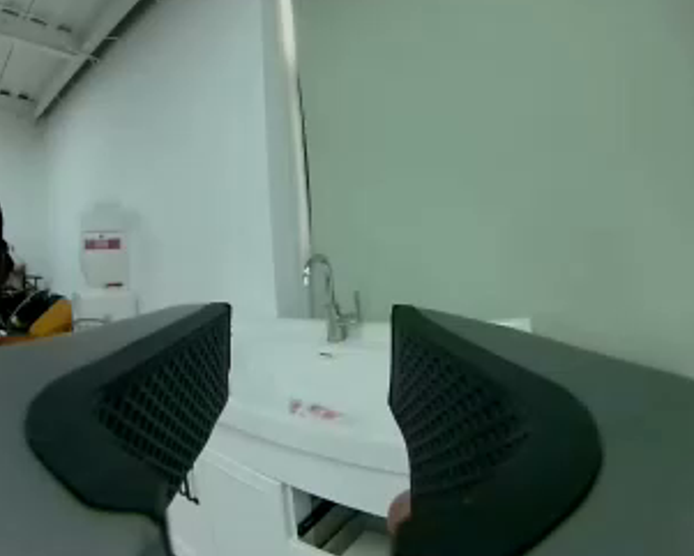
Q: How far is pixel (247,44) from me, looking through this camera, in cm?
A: 115.4 centimeters.
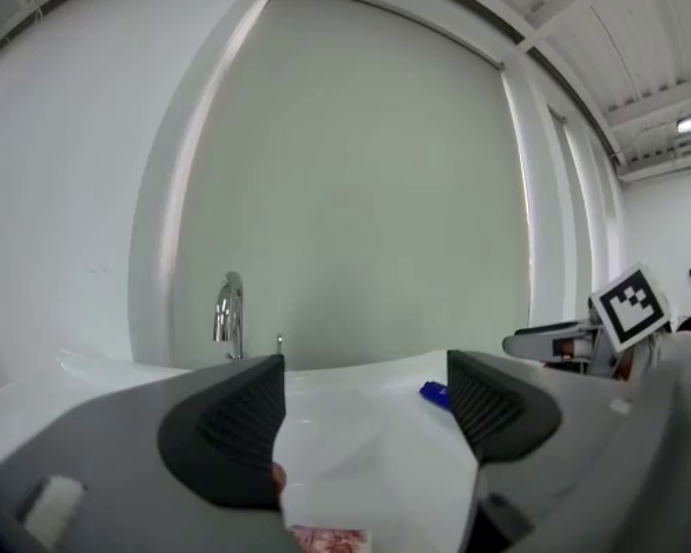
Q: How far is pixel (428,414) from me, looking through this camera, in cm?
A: 36.5 centimeters.
